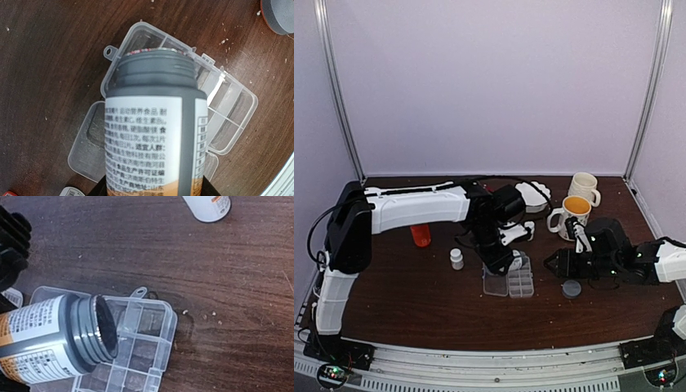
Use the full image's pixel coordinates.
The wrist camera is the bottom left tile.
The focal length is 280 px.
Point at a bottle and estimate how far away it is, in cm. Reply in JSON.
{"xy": [36, 337], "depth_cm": 15.3}
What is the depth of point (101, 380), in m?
0.217
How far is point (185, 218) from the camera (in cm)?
22.1
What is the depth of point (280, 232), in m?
0.175
